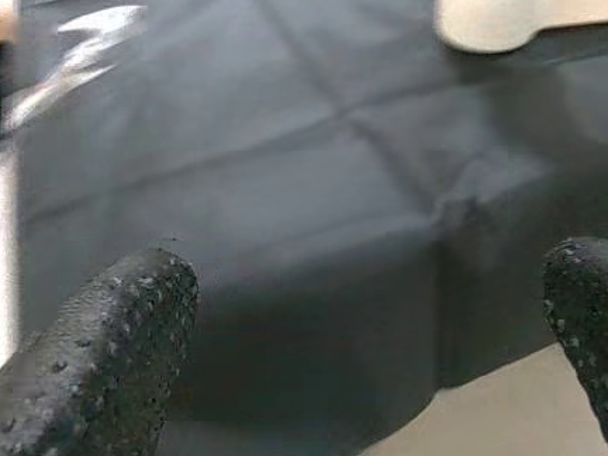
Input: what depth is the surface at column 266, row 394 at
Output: about 0.250 m
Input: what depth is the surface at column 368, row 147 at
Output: about 0.277 m
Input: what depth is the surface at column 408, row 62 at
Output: about 0.323 m
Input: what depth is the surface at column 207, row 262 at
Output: about 0.238 m
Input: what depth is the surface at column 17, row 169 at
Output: about 0.287 m
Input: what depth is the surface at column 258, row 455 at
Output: about 0.255 m
